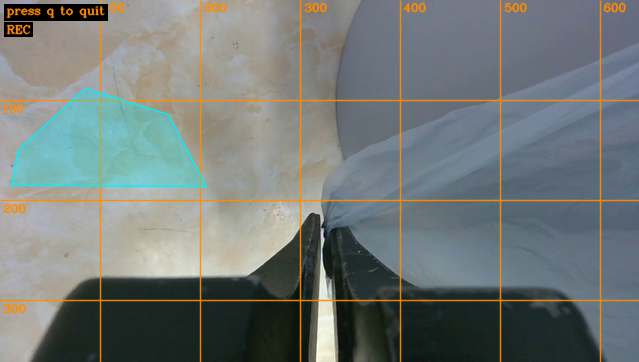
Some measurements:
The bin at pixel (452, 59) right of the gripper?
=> yes
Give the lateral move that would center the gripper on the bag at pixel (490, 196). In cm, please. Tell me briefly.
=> Something like 9.3 cm to the right.
